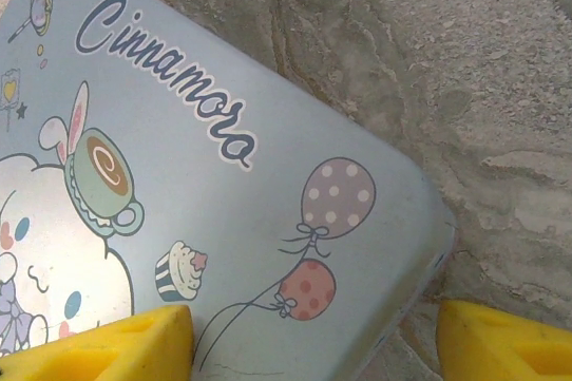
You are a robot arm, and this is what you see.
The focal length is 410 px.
Query: Should the end effector go left or right so it's aligned with the tin @ (186, 179)?
Result: left
Query: From where this photo was taken, how far away is the tin @ (186, 179)?
Result: 9.9 centimeters
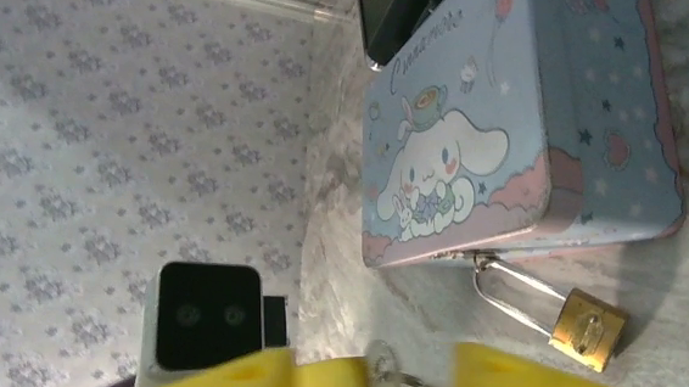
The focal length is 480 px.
Query: Should the end effector go left or right so it's aligned with the tiny brass padlock?
Result: right
Query: From where this photo was taken, how far away is the tiny brass padlock?
Result: 21.1 centimeters
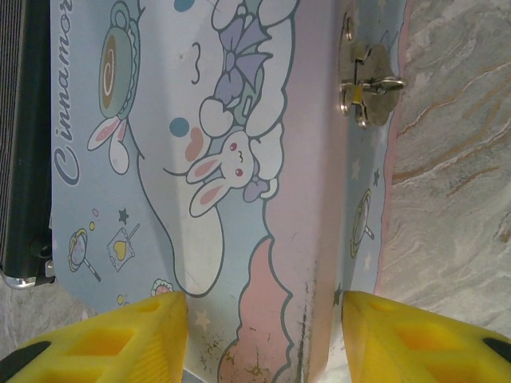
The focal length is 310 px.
Query: From where this photo was taken, how far away is the pastel tin @ (239, 159)?
Result: 8.3 centimeters
